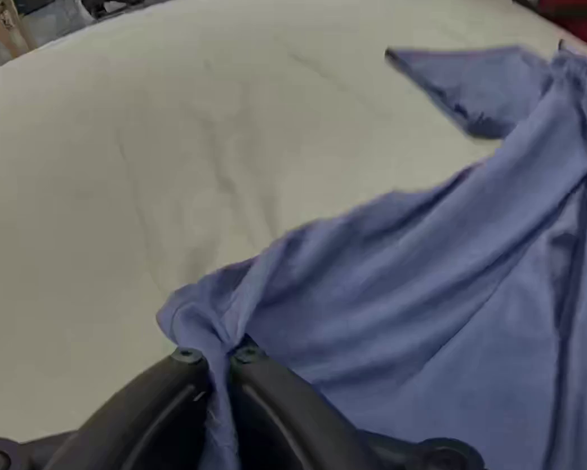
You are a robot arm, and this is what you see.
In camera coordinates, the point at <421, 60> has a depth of 30.7 centimeters.
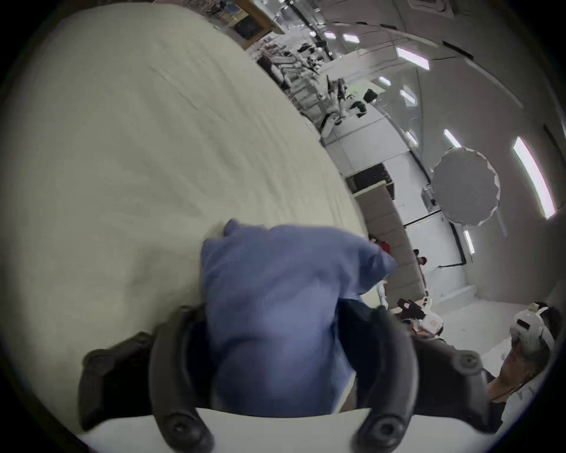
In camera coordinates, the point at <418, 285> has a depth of 98.5 centimeters.
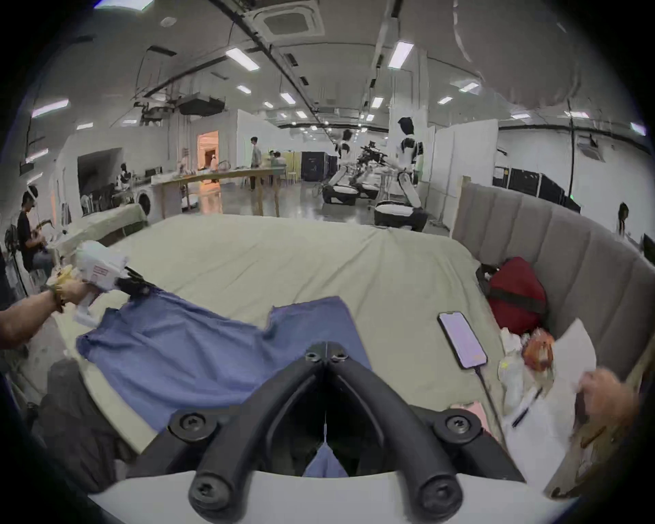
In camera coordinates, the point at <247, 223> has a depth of 98.8 centimeters.
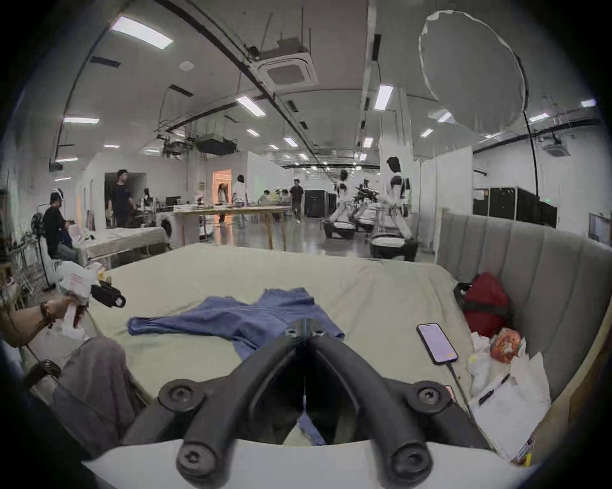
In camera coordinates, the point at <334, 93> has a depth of 512.3 centimeters.
